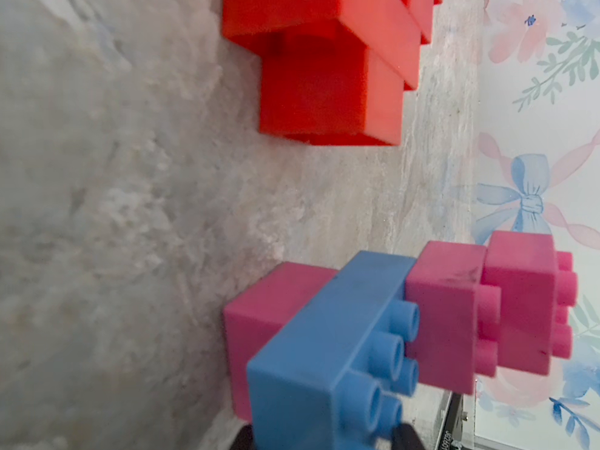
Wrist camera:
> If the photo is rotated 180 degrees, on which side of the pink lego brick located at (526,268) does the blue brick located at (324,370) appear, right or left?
right
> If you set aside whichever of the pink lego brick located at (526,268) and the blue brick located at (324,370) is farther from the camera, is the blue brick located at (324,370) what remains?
yes
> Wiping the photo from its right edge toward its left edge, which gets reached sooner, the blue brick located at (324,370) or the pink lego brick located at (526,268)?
the pink lego brick
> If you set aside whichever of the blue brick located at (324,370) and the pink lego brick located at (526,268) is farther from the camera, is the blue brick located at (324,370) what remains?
yes
